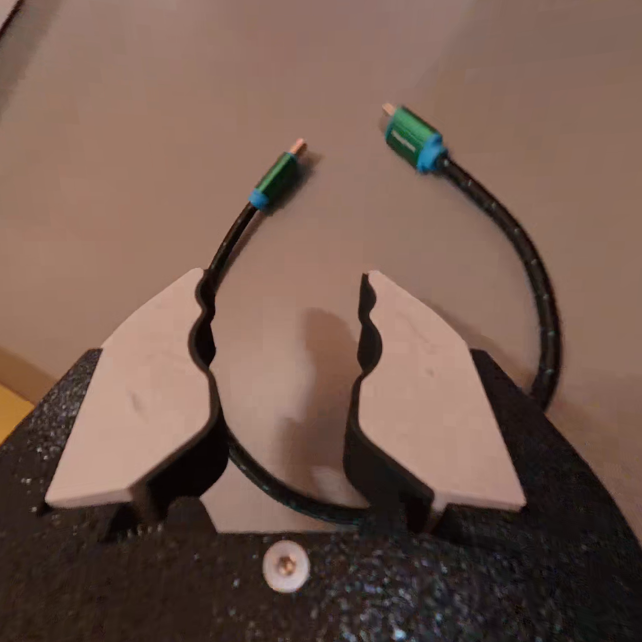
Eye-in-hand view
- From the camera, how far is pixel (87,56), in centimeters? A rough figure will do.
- Approximately 28 cm.
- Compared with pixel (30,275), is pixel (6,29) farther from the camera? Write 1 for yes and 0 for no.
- 1
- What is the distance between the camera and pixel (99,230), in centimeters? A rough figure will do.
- Approximately 24 cm.
